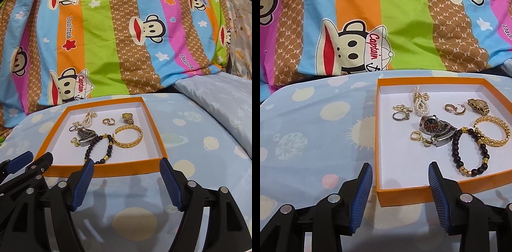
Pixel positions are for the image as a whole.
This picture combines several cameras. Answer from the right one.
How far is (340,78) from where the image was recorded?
14.18 inches

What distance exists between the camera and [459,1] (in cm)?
41.5

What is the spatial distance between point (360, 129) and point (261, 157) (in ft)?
0.51

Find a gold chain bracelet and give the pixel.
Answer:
(495,131)

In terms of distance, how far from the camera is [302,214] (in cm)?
7.1

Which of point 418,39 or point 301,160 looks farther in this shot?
point 418,39

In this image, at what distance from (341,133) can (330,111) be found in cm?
6.0

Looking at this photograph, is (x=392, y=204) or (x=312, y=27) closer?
(x=392, y=204)

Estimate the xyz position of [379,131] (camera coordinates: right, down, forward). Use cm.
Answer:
(-0.8, 0.7, 21.6)

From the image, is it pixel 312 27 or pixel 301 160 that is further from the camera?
pixel 312 27

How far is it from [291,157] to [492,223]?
0.710 ft

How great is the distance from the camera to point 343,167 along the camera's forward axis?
7.05 inches

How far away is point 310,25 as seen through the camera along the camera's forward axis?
39.1 centimetres

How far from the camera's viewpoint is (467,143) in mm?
194

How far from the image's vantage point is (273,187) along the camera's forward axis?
0.15m

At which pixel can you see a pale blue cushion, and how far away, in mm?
(296, 136), 219 mm

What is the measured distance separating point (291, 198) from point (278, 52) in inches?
19.05

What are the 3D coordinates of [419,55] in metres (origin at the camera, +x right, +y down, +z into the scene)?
(0.092, -0.201, 0.439)

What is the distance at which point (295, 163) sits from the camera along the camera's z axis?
0.599 ft
